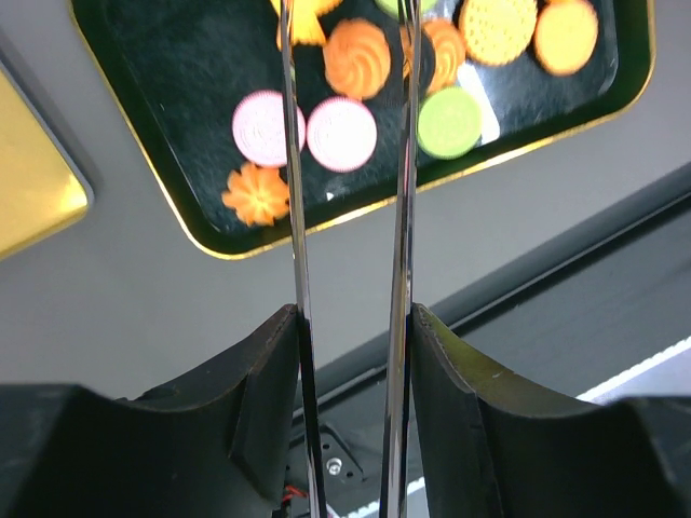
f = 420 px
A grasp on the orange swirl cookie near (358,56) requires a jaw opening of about 3.9 cm.
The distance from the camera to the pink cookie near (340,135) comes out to 26.7 cm.
